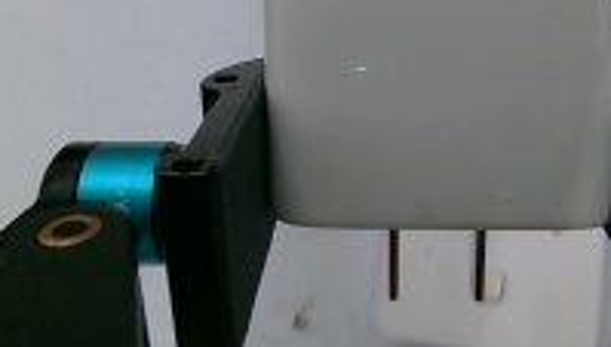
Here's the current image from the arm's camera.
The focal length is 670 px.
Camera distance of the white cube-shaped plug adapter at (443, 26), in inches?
Maybe 3.2 inches.
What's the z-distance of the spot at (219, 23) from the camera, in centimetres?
The depth is 35.3 centimetres.
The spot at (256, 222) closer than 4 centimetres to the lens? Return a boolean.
false
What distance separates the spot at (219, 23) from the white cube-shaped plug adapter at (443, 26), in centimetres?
About 28.7 centimetres.
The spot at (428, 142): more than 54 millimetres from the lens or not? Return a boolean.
true
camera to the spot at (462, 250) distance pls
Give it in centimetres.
It's about 27.2 centimetres away.
